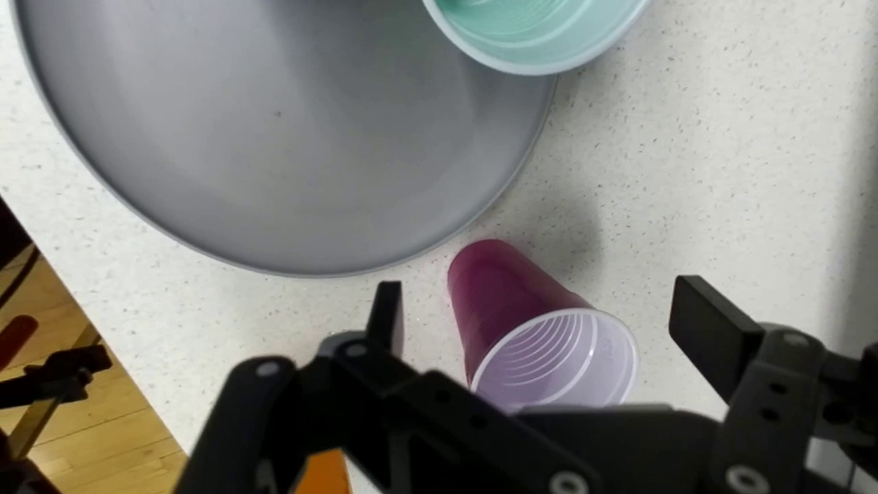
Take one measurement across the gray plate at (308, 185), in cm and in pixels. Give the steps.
Real span ≈ 25.5 cm
Edge pixels: (66, 138), (536, 138)
Span in the image = 536 - 66 = 470 px
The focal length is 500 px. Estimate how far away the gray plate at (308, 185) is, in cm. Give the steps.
Distance from the camera = focal length * real span / span in the image = 500 * 25.5 / 470 = 27.1 cm
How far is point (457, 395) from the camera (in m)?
0.09
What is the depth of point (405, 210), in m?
0.31
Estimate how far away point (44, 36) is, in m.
0.23
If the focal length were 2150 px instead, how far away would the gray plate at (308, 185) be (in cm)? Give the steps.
Distance from the camera = focal length * real span / span in the image = 2150 * 25.5 / 470 = 116.6 cm
